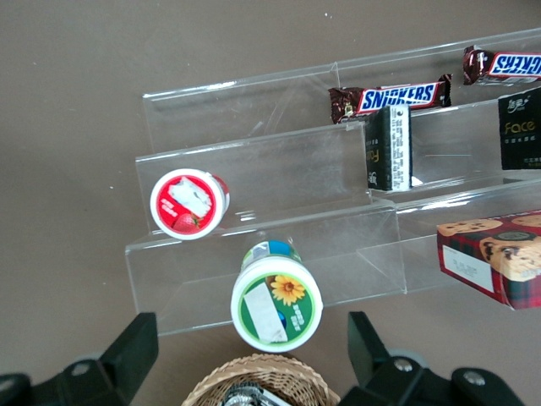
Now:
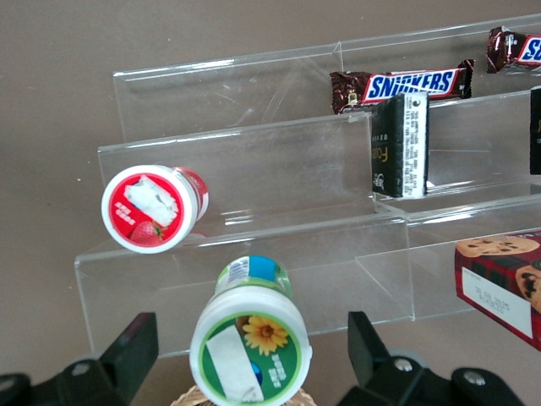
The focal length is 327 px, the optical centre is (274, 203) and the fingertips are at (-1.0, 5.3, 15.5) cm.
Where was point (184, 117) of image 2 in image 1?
[204, 131]
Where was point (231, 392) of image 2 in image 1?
[263, 334]
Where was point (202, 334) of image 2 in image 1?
[240, 290]
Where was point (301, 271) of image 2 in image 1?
[310, 253]
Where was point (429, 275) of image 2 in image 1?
[418, 256]
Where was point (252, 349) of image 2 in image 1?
[278, 301]
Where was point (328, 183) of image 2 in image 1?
[330, 182]
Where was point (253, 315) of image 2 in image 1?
[278, 275]
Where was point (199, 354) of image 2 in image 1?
[239, 307]
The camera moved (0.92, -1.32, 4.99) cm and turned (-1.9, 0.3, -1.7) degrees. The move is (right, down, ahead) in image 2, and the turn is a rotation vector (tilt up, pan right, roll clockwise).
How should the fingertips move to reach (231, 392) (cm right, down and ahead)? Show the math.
Same point in image 1: (263, 334)
Lens distortion: small
With the camera's turn undone = (263, 334) rotated by (1.9, -0.3, 1.7) degrees = (258, 321)
Shift in y = 321 - 392 = -71 px
Pixels from centre = 321 - 203 = 118 px
Depth = (focal length · move down - pixels from centre · move ahead) / shift = (327 · (-1.32) - 118 · 4.99) / (-71) = (-431.64 - 588.82) / (-71) = -1020.46 / (-71) = 14.4 cm
Right of the camera = (x - centre x) · depth / focal length = (231 - 274) · 14.4 / 327 = -1.9 cm
Down from the camera = (y - centre y) · depth / focal length = (392 - 203) · 14.4 / 327 = 8.3 cm
Offset = (right, down, depth) - fingertips = (-1.9, 8.3, 14.4) - (-1.0, 5.3, 15.5) = (-0.9, 3.0, -1.1) cm
Between the fingers? no
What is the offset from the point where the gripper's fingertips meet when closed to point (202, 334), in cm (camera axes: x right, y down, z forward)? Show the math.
Same point in image 1: (240, 290)
Lens distortion: small
With the camera's turn undone = (240, 290) rotated by (1.9, -0.3, 1.7) degrees = (236, 277)
Shift in y = 277 - 334 = -57 px
Pixels from centre = 277 - 203 = 74 px
Depth = (focal length · move down - pixels from centre · move ahead) / shift = (327 · (-1.32) - 74 · 4.99) / (-57) = (-431.64 - 369.26) / (-57) = -800.9 / (-57) = 14.1 cm
Right of the camera = (x - centre x) · depth / focal length = (202 - 274) · 14.1 / 327 = -3.1 cm
Down from the camera = (y - centre y) · depth / focal length = (334 - 203) · 14.1 / 327 = 5.6 cm
Offset = (right, down, depth) - fingertips = (-3.1, 5.6, 14.1) - (-1.0, 5.3, 15.5) = (-2.1, 0.3, -1.4) cm
Between the fingers? maybe
